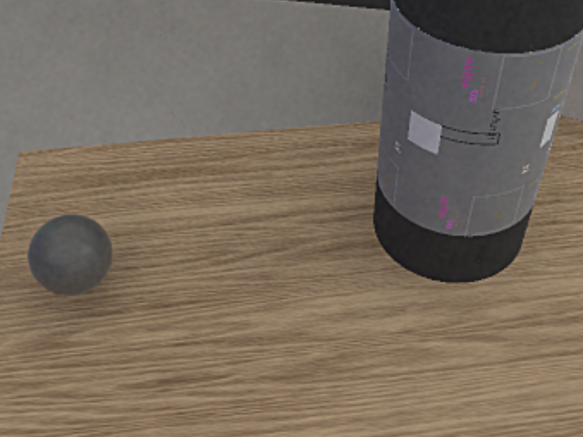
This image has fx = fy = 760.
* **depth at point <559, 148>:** 49 cm
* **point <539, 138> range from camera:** 35 cm
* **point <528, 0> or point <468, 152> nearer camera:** Point <528, 0>
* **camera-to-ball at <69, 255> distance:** 39 cm
